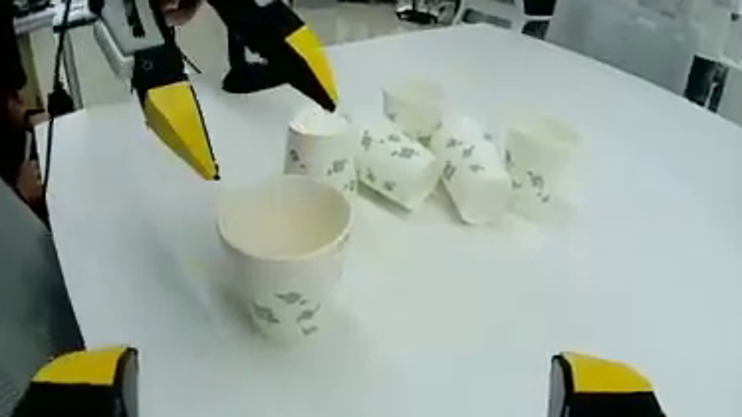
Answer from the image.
How long is the white paper cup at [284, 225], measured along its longest visible side (millimetres)?
Answer: 102 mm
How far away from the viewer does the white paper cup at [284, 225] sit (millimetres)?
Answer: 246 mm
